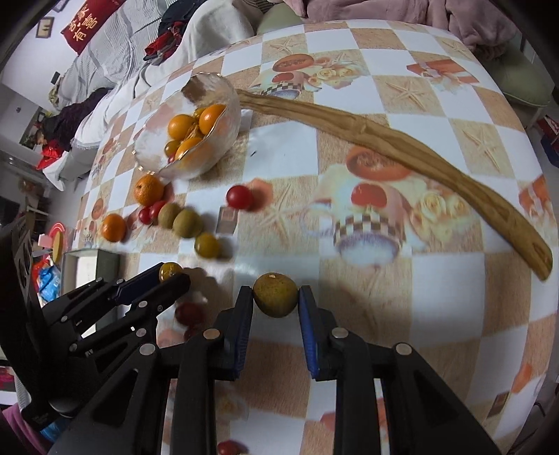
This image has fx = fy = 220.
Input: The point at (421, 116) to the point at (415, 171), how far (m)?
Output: 0.066
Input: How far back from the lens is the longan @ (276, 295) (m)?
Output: 0.109
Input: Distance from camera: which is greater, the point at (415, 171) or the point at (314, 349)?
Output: point at (415, 171)
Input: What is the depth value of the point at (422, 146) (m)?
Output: 0.125
